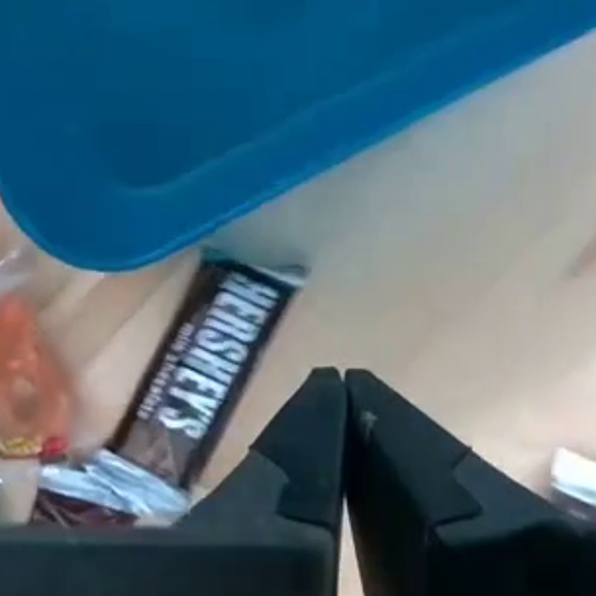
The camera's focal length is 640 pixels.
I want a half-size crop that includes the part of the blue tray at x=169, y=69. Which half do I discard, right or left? right
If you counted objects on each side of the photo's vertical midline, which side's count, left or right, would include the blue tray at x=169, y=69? left
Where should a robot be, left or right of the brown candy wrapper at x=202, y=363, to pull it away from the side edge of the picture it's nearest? right
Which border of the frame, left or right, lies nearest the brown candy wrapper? left
